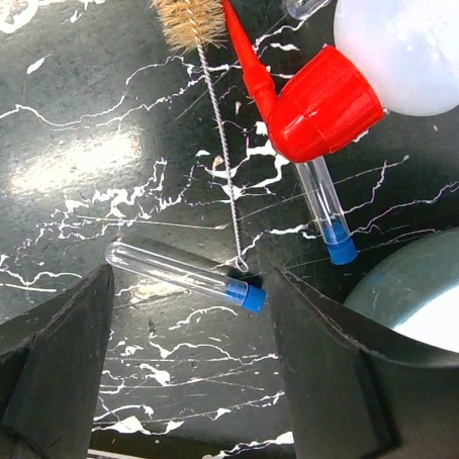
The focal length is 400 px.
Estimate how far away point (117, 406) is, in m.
0.254
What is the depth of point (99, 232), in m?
0.208
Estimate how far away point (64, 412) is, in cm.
9.1
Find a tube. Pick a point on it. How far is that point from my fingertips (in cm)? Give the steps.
Where the fingertips would meet: pixel (189, 272), depth ~ 14.9 cm
Tube: pixel (132, 259), depth ~ 21.0 cm
Forward = object depth - fingertip depth = 21.0 - 14.9 = 6.1 cm
Right of the fingertips ~ -3.1 cm
Down from the fingertips ~ 0.1 cm
Total distance = sqrt(forward**2 + right**2 + down**2) = sqrt(6.1**2 + (-3.1)**2 + 0.1**2) = 6.8 cm
